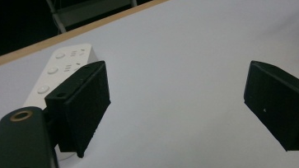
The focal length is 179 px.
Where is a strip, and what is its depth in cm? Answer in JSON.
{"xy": [60, 71], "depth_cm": 26.9}
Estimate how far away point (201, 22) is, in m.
0.420
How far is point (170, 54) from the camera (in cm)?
32.7
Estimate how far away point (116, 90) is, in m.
0.268
